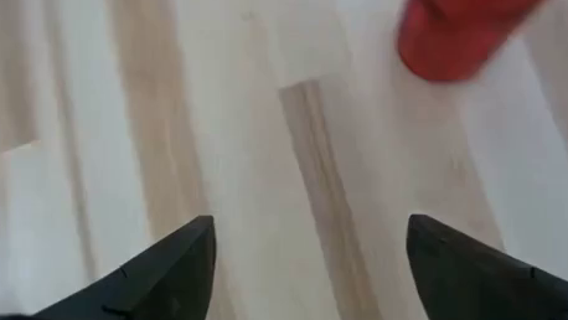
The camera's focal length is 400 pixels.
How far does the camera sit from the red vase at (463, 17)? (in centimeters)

15.9

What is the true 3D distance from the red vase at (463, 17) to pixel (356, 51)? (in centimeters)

7.1

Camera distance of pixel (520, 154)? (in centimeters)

20.3

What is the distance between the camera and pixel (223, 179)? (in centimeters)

22.1

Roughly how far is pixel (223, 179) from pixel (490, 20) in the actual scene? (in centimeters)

14.5

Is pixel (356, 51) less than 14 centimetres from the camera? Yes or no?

no

